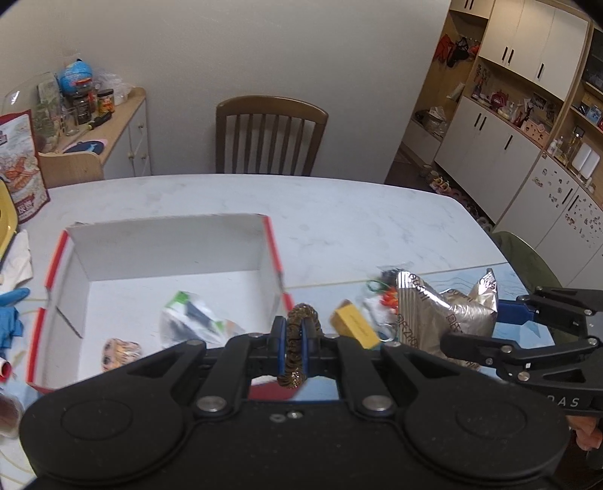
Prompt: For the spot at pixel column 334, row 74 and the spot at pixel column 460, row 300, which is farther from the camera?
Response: The farther one is the spot at pixel column 334, row 74.

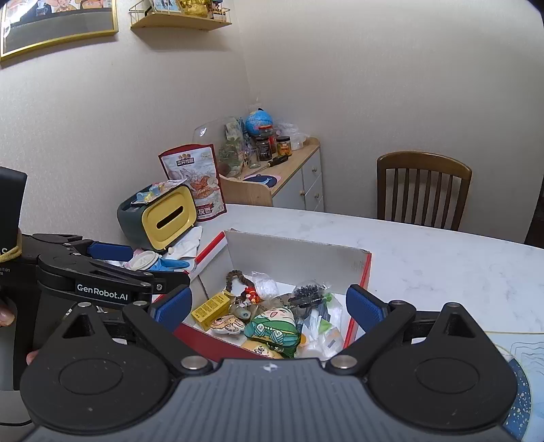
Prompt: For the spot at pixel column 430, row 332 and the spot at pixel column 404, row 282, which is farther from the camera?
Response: The farther one is the spot at pixel column 404, row 282.

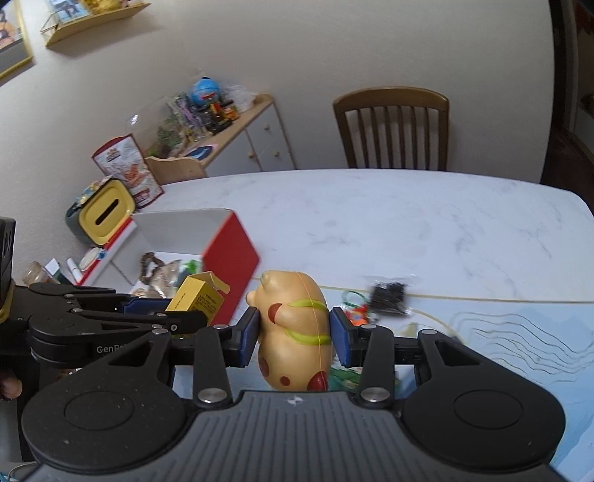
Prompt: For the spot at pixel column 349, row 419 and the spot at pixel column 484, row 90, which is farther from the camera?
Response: The farther one is the spot at pixel column 484, row 90.

